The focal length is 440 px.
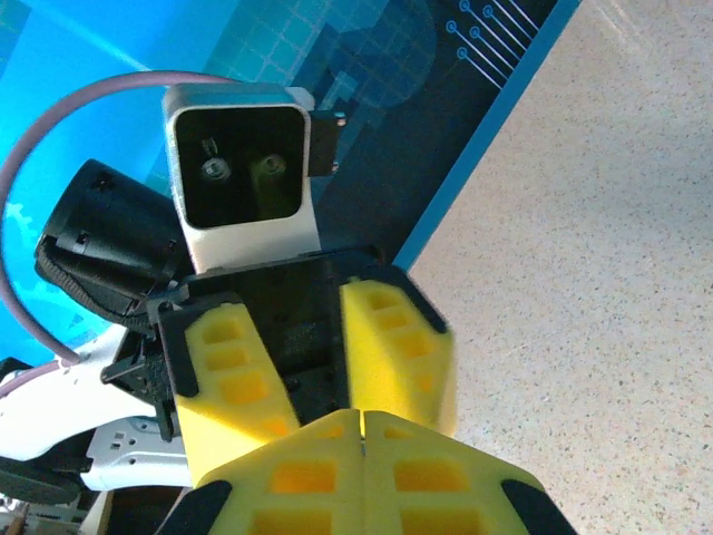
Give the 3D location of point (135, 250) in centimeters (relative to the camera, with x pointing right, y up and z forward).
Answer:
(-10.8, 1.1, 21.1)

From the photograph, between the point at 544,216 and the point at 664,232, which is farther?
the point at 544,216

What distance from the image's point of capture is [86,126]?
0.553 m

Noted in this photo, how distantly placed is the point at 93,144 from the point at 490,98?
0.622m

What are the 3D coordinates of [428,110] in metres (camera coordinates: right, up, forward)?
(0.117, 0.270, 0.728)

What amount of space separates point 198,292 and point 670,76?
545 mm

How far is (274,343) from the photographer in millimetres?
168

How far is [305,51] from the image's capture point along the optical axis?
2.105ft

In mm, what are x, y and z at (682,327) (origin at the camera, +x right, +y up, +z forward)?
(262, -45, 349)

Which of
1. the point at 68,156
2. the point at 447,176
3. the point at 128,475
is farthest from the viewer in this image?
the point at 447,176

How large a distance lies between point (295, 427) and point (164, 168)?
0.588 m

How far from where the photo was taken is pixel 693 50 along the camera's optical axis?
0.455 metres

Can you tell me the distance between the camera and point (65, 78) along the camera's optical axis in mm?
525

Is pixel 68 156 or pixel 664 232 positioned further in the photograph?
pixel 68 156

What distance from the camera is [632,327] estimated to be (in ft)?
1.250

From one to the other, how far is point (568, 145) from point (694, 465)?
1.246ft

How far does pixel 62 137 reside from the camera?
0.549 m

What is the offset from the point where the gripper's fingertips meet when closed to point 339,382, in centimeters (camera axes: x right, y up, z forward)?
(-0.9, -1.0, 8.2)

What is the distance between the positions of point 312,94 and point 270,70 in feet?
0.228

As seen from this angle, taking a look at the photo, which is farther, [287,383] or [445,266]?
[445,266]

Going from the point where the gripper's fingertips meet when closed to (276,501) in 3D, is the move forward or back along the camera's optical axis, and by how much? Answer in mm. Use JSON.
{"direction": "back", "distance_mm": 34}

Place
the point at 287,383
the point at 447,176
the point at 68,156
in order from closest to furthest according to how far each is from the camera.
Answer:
the point at 287,383
the point at 68,156
the point at 447,176

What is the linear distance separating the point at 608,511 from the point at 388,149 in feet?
1.883

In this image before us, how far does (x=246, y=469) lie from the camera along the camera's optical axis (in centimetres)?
6.6

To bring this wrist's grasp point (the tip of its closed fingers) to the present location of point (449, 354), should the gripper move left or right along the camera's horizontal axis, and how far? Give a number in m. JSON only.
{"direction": "right", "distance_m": 0.025}

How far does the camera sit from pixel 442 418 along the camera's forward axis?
4.40 inches

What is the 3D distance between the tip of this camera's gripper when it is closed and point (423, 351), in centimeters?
4.1
